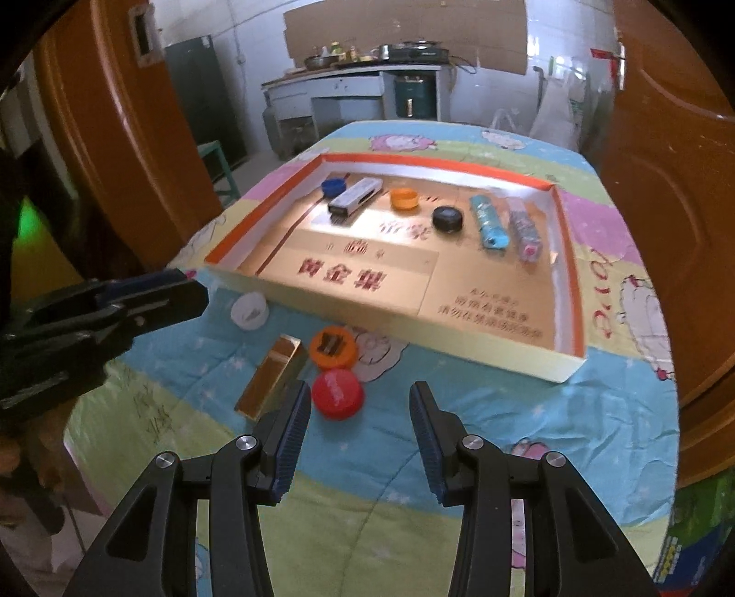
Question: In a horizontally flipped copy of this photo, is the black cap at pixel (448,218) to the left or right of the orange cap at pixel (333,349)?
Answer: left

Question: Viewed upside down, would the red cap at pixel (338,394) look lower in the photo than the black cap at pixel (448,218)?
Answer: no

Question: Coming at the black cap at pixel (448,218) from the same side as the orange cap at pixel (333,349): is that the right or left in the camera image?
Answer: left

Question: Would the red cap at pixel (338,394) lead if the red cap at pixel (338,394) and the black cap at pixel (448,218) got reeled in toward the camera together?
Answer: yes

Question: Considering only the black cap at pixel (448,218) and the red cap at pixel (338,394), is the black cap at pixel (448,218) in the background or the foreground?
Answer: the background

